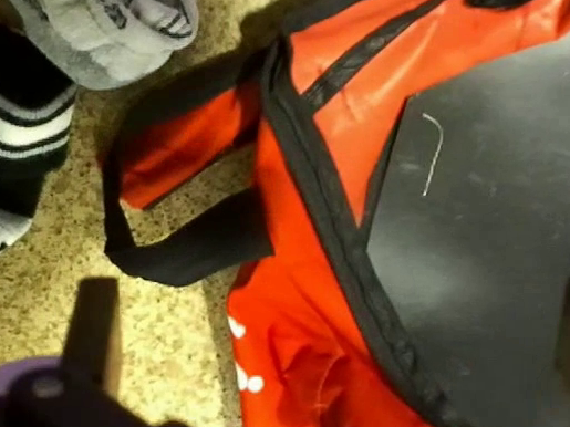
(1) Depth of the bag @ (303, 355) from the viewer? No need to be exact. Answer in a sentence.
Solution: From the viewpoint of this photo, the bag @ (303, 355) is 45cm away.
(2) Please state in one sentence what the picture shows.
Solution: The picture shows a red bag with black trim and a dark grey flat area, lying beside several grey, black and white knitted items that resemble socks.
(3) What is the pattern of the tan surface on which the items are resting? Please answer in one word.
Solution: Speckled
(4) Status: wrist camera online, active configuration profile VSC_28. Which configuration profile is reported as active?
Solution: The active configuration profile is VSC_28.
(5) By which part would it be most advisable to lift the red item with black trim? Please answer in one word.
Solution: Strap
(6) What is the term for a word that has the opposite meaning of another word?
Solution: A word with the opposite meaning of another is called an antonym.
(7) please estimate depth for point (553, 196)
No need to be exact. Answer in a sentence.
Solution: The picture puts point (553, 196) at a depth of 48cm.
